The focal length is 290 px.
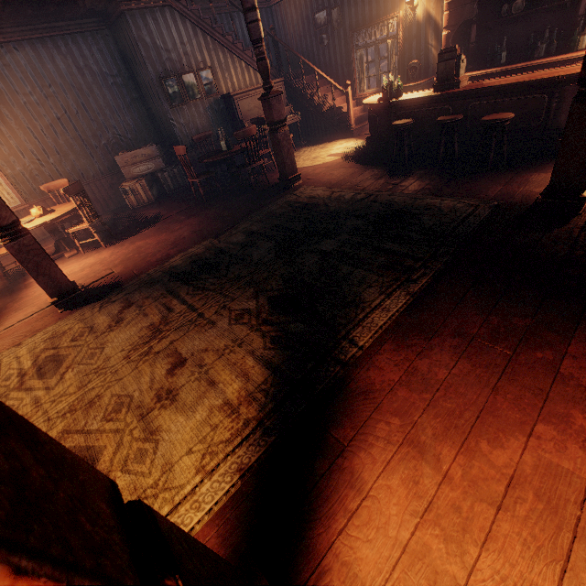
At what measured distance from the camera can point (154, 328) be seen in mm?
3156

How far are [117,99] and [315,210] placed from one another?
6952 millimetres

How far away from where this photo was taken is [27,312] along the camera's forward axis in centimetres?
425

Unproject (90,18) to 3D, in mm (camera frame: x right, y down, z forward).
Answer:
(-4759, -6435, 6875)

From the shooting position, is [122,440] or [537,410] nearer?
[537,410]

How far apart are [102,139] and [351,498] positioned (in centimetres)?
971

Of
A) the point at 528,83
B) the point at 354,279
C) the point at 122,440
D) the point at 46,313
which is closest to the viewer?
the point at 122,440

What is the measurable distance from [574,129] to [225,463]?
4154 millimetres

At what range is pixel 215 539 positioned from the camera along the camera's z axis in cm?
155

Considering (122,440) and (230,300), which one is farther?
(230,300)

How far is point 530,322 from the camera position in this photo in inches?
85.1

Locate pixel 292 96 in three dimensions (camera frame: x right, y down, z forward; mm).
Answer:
(-15, -6331, 9445)

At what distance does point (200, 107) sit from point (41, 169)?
4254 millimetres

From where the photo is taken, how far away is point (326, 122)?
901 cm

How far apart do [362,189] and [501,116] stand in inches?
82.8

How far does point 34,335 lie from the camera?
3.67m

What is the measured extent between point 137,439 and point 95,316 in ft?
7.17

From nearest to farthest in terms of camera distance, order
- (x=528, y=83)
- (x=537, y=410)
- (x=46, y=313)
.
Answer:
(x=537, y=410) → (x=46, y=313) → (x=528, y=83)

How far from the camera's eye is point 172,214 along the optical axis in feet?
21.4

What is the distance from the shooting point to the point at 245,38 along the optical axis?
9.47 meters

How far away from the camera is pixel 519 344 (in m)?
2.04

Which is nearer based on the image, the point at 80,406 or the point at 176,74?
the point at 80,406

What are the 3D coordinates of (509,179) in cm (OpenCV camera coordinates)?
(302, -158, 409)
